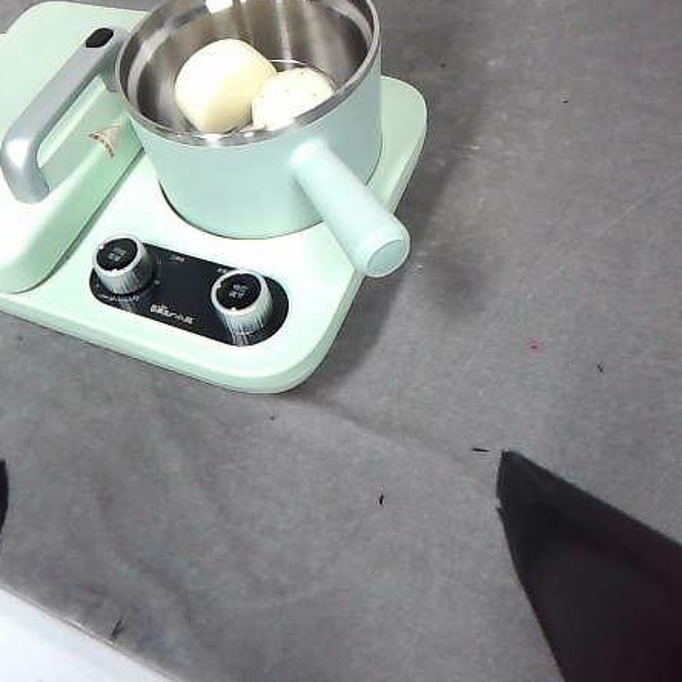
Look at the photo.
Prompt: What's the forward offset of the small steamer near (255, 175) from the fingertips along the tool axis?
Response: To be level with the small steamer near (255, 175), the gripper must still advance 0.285 meters.

